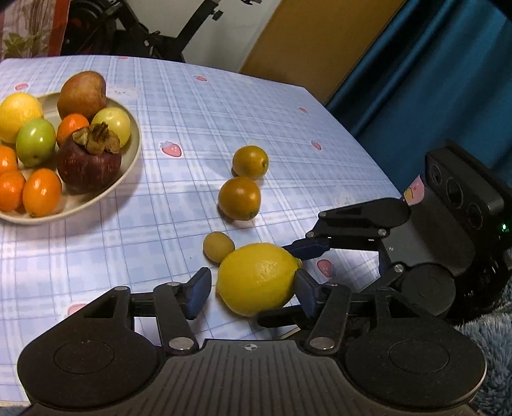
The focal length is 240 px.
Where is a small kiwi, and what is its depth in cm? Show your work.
Position in the image: (218, 246)
Edges: (206, 257), (228, 236)
Apparent size = √((228 − 206)² + (257 − 236)²) = 30 px
Real size ≈ 2.4 cm
Depth = focal length × real size ÷ apparent size = 240 × 2.4 ÷ 30 = 19.2 cm
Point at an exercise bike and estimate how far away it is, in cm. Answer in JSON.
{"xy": [154, 35], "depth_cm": 65.4}
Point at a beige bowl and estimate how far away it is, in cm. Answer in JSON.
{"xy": [130, 157], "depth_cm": 18.7}
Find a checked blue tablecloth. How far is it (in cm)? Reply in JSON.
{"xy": [192, 112], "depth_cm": 30.1}
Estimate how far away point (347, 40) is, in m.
0.563
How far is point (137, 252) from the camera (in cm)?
15.8
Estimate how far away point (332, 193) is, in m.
0.340
